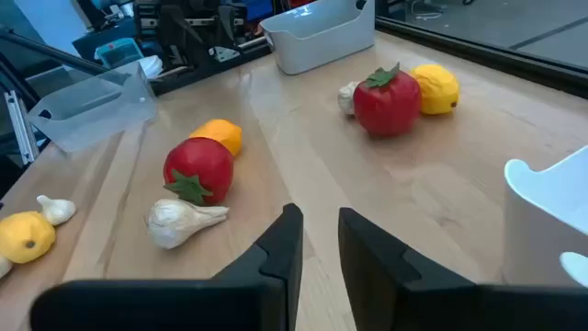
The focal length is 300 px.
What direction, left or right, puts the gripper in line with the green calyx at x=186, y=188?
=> left
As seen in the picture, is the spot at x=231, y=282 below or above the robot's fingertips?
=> below
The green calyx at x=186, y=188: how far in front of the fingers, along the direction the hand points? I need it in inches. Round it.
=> 6 inches
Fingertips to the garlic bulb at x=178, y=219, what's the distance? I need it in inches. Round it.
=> 7 inches
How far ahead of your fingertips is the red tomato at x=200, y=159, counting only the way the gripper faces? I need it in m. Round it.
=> 0.17 meters
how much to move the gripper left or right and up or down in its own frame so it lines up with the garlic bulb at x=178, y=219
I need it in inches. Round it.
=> left: 4 inches; down: 3 inches
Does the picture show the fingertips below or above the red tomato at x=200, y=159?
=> below
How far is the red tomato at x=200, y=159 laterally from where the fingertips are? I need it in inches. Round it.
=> left: 4 inches
